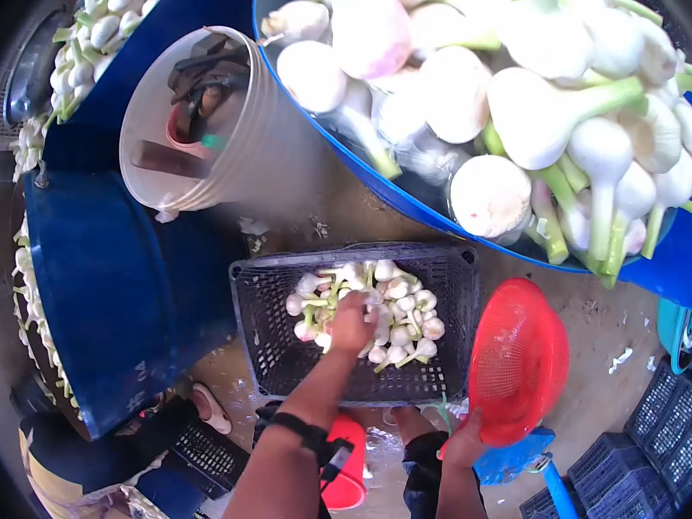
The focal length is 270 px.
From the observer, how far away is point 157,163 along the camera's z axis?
19.5 cm

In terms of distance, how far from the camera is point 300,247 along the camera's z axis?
68.7cm

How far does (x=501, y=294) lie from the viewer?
0.325 m

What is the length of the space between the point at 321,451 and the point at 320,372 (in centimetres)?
12.4

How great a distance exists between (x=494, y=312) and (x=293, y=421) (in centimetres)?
32.8

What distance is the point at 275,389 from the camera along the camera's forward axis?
501 mm

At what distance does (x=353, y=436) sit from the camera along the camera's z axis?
25.51 inches

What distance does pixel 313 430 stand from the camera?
0.281 meters

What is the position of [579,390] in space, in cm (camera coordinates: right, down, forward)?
(88.3, 49.8, 61.6)

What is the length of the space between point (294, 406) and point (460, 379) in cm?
33.3

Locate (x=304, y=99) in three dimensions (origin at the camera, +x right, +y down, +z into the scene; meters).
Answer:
(-0.030, -0.113, 0.162)

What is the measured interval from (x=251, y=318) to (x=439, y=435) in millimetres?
498

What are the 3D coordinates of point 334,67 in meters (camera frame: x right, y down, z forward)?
(-0.008, -0.119, 0.133)

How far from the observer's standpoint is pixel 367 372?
0.563m

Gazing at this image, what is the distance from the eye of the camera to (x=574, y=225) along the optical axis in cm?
14.5

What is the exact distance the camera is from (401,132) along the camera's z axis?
0.166 m

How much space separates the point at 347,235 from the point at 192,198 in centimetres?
41.8
